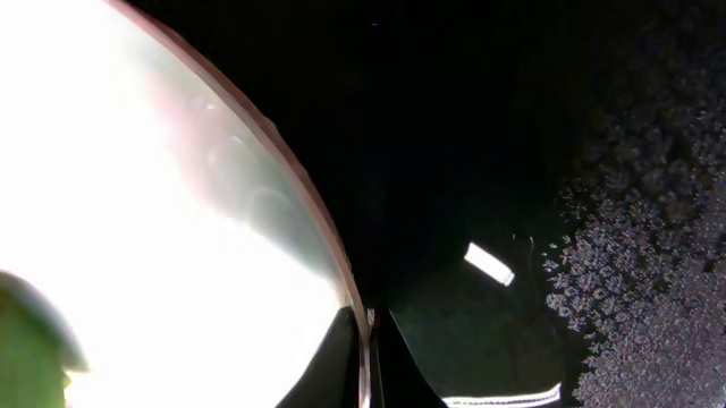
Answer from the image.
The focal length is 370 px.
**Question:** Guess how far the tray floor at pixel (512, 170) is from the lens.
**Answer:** Depth: 0.083 m.

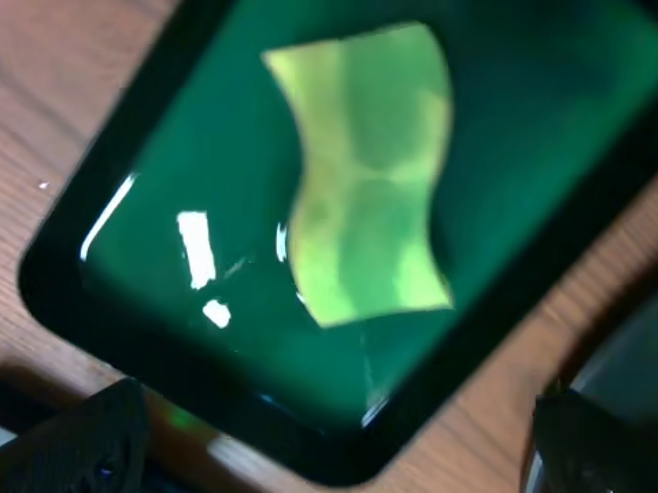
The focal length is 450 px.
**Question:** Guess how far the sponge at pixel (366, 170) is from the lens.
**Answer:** Depth: 0.189 m.

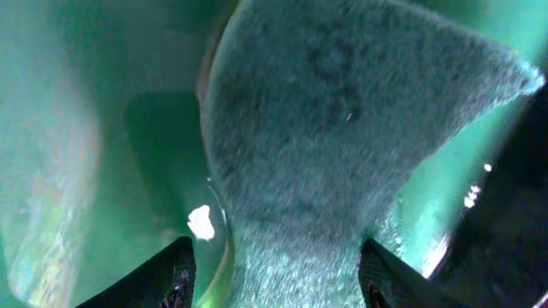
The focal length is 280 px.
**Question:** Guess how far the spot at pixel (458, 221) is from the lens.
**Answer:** Depth: 0.111 m.

